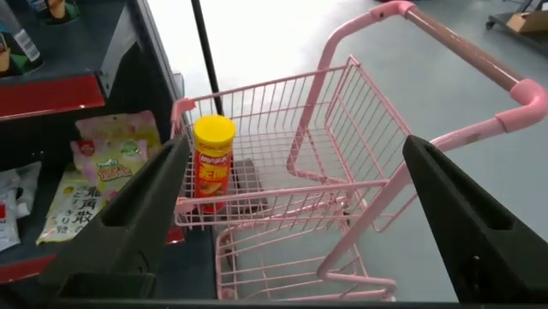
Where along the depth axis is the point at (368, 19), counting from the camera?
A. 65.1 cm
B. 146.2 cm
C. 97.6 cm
A
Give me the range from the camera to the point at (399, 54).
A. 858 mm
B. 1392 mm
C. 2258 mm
C
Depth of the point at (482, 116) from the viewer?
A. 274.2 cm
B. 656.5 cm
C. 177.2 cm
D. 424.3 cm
C
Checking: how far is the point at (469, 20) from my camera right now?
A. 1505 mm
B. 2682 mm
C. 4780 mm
B
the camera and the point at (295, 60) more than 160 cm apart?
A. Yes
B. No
A
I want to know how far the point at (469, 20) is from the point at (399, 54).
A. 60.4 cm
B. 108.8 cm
B
